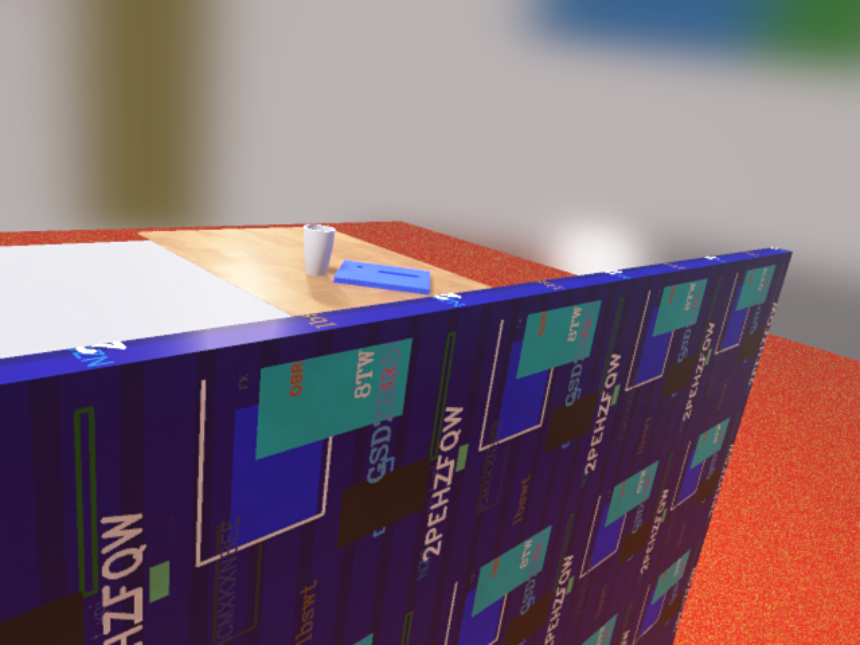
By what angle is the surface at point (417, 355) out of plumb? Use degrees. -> 0 degrees
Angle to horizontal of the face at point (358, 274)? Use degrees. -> 2 degrees
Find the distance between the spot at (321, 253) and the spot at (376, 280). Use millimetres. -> 88mm
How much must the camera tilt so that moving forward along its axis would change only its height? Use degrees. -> 72 degrees
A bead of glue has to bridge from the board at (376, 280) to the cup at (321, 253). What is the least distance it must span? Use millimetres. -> 15mm
